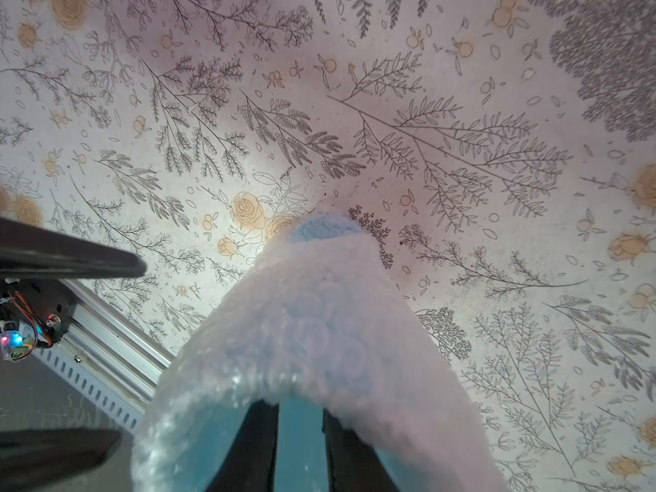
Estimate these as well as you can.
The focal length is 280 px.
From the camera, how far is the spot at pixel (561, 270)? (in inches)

around 8.6 inches

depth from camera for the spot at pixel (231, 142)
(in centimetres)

around 22.2 centimetres

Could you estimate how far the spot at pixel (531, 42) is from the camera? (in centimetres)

around 18.5 centimetres

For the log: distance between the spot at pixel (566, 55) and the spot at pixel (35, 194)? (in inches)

around 18.3 inches

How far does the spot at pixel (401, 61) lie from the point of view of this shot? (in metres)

around 0.195 metres

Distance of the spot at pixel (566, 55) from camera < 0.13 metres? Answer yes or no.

no

